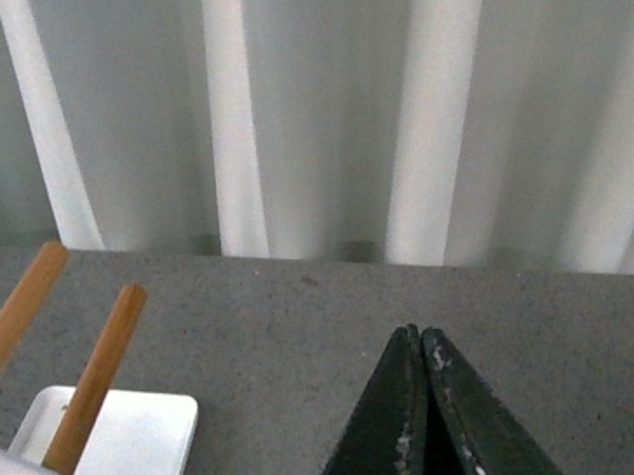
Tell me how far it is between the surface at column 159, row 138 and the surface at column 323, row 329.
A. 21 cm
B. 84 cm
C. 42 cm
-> A
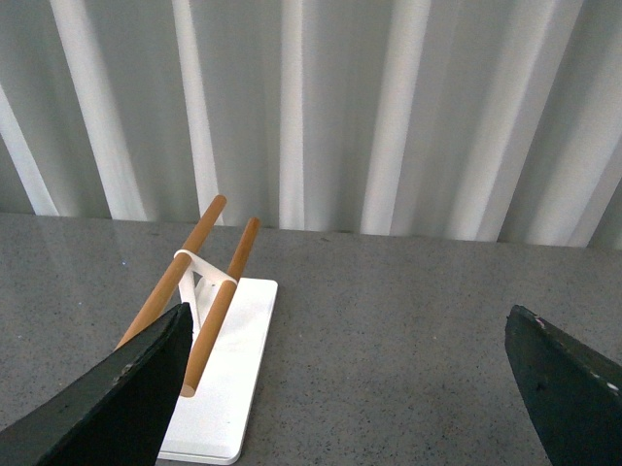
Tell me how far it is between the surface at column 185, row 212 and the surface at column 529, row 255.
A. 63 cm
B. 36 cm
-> A
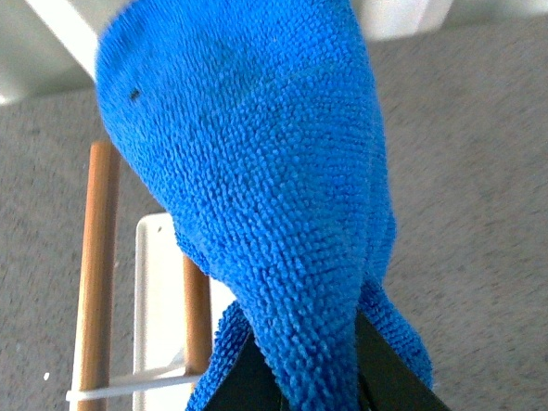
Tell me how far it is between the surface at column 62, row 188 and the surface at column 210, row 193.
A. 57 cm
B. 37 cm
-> B
